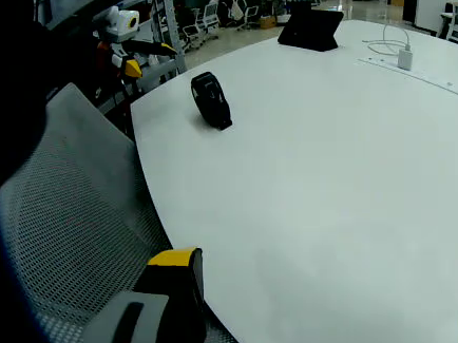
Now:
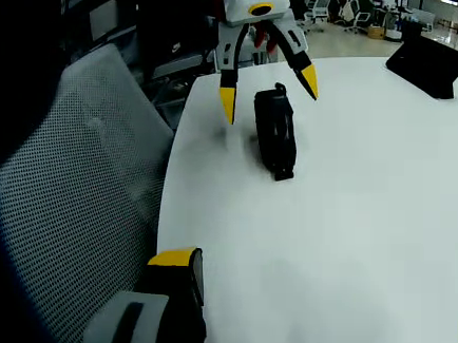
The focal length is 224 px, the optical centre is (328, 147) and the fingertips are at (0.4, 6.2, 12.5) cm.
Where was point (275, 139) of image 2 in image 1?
[214, 102]
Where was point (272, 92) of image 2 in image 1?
[203, 74]
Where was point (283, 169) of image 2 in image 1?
[224, 121]
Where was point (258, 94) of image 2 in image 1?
[192, 80]
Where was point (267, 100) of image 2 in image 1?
[200, 81]
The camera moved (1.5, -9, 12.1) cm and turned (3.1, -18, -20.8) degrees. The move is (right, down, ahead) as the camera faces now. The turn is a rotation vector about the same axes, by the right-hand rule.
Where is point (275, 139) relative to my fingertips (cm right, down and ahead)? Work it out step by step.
Same point in image 1: (214, 102)
Lens distortion: too large to triangulate
Depth by eye ≈ 25.7 cm
Right of the camera = (x - centre x) * depth / focal length = (275 - 328) * 25.7 / 224 = -6.1 cm
Down from the camera = (y - centre y) * depth / focal length = (139 - 147) * 25.7 / 224 = -0.9 cm
Offset = (right, down, depth) - fingertips = (-6.1, -0.9, 25.7) - (0.4, 6.2, 12.5) = (-6.5, -7.1, 13.2) cm
Between the fingers? no
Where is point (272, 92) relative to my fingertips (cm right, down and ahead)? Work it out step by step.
Same point in image 1: (203, 74)
Lens distortion: too large to triangulate
Depth by eye ≈ 27.5 cm
Right of the camera ≈ -7.2 cm
Down from the camera ≈ -7.1 cm
Offset = (right, down, depth) - fingertips = (-7.2, -7.1, 27.5) - (0.4, 6.2, 12.5) = (-7.6, -13.3, 15.0) cm
Between the fingers? no
